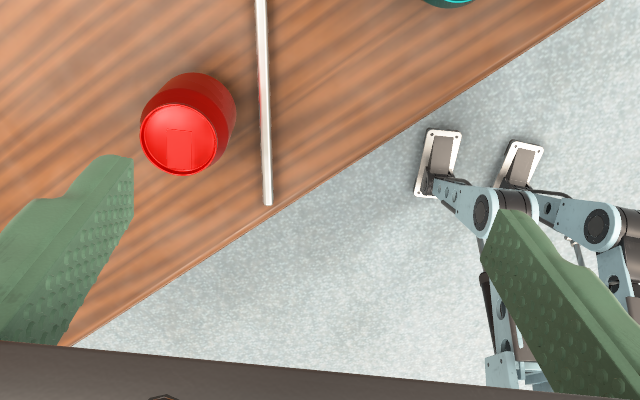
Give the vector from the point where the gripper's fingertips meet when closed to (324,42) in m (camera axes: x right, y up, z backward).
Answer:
(0.003, 0.106, -0.169)

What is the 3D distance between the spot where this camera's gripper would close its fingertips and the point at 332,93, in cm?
20.0

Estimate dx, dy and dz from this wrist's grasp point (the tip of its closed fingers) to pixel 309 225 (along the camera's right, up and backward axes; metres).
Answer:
(-0.030, -0.069, -1.262)

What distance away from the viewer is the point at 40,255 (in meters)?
0.097

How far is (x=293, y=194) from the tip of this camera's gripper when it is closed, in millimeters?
220

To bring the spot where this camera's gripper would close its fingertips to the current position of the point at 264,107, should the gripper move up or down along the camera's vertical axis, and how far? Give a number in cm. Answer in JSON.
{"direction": "up", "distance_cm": 6.6}

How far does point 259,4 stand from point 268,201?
0.446ft

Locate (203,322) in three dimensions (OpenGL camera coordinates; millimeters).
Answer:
(-369, -388, -1565)

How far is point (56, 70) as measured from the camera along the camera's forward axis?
0.324 meters

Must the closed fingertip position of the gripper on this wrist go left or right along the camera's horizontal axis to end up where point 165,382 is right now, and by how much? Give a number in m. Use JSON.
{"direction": "left", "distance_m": 0.018}

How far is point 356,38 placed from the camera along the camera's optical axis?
32.1cm

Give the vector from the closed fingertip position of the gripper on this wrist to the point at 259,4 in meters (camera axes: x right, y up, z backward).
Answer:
(-0.037, 0.123, -0.150)

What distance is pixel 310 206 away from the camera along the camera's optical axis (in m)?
1.386

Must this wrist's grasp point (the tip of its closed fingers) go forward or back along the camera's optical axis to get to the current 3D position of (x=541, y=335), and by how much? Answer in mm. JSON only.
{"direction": "back", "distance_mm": 30}

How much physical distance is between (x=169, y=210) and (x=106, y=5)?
5.78 inches

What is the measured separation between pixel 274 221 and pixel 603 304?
1306mm

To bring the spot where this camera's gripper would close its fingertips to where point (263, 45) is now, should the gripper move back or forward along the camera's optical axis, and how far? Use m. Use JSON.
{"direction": "forward", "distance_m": 0.161}

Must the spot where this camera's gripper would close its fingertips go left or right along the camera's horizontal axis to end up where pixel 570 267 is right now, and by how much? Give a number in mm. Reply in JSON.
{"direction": "right", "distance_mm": 65}

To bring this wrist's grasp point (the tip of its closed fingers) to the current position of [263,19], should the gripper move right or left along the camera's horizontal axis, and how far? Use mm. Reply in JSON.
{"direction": "left", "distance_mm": 35}

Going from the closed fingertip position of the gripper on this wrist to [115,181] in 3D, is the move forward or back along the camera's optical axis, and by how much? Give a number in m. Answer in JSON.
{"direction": "back", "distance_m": 0.025}
